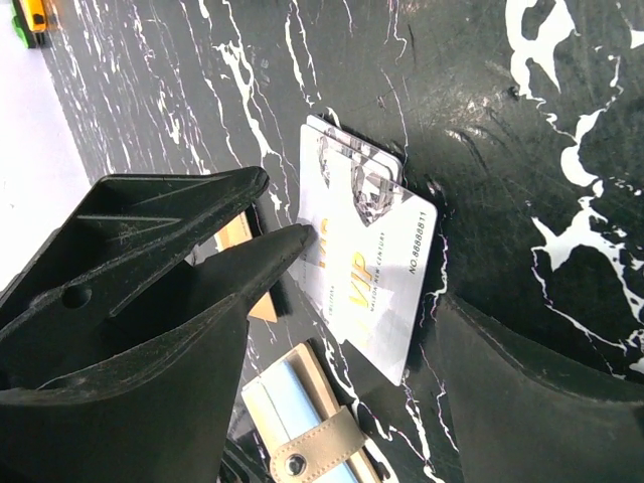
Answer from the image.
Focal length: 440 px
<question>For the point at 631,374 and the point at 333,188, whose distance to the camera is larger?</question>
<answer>The point at 333,188</answer>
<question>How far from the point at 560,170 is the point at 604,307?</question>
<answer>About 36 mm</answer>
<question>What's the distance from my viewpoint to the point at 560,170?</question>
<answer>About 102 mm</answer>
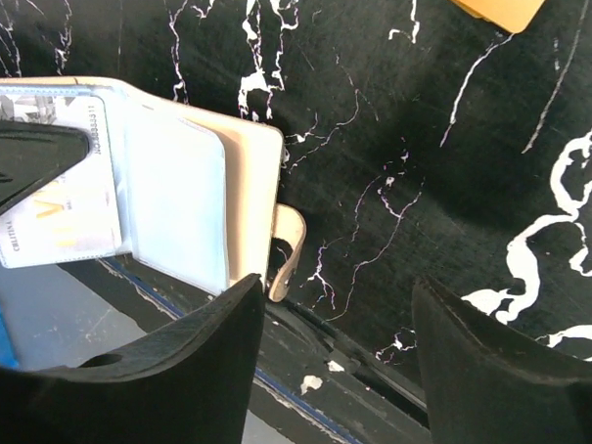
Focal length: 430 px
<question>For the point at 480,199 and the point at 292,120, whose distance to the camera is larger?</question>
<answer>The point at 292,120</answer>
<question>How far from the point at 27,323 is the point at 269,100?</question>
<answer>About 485 mm</answer>
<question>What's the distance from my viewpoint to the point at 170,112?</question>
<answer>About 193 mm</answer>
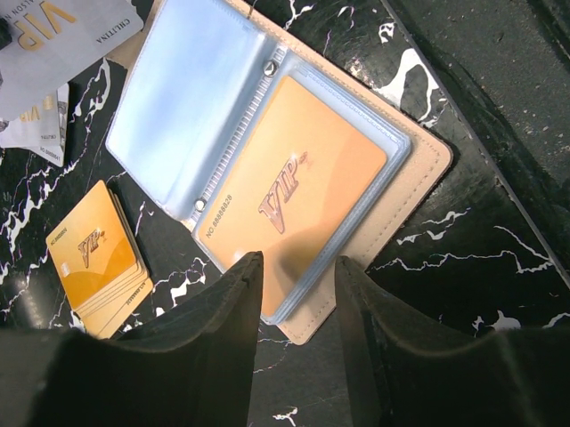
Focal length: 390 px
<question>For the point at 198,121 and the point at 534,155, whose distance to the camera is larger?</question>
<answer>The point at 198,121</answer>
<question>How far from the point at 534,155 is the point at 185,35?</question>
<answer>About 149 mm</answer>
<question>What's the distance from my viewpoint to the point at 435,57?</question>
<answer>About 136 mm</answer>
